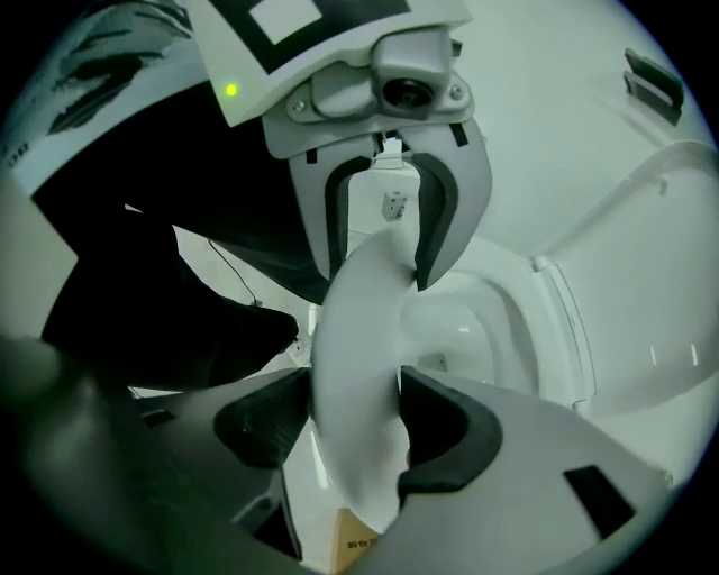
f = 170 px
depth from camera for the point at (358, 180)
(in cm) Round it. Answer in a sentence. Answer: The distance between the lens and the point at (358, 180) is 67 centimetres.
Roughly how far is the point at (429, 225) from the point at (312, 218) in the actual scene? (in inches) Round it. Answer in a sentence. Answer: A straight line from the point at (429, 225) to the point at (312, 218) would be 3 inches long.
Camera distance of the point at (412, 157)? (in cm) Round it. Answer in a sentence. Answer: The point at (412, 157) has a depth from the camera of 7 centimetres.
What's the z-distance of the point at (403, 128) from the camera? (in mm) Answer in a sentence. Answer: Along the camera's viewing axis, the point at (403, 128) is 62 millimetres out.
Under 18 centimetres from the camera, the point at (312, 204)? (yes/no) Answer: yes
